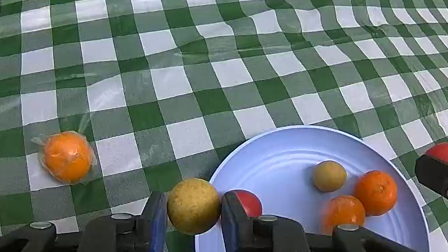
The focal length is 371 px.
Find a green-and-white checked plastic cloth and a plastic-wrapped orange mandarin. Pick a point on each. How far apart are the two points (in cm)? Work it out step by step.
Green-and-white checked plastic cloth: at (156, 2), depth: about 39.3 cm
Plastic-wrapped orange mandarin: at (68, 156), depth: about 25.7 cm
Difference in the image plane: about 16.0 cm
Depth difference = 39.3 - 25.7 = 13.6 cm
Distance = sqrt(difference in the image plane^2 + depth difference^2) = sqrt(16.0^2 + 13.6^2) = 21.0 cm
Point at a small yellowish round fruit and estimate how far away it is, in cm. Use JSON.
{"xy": [329, 175], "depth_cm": 28.4}
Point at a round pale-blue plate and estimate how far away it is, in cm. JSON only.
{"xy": [285, 147], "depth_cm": 30.4}
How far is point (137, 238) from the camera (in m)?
0.099
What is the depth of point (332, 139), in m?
0.305
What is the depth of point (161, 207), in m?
0.130
